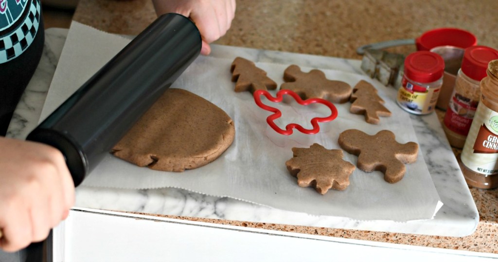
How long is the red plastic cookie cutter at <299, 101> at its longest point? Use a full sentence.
In real life, the red plastic cookie cutter at <299, 101> is about 84 mm long.
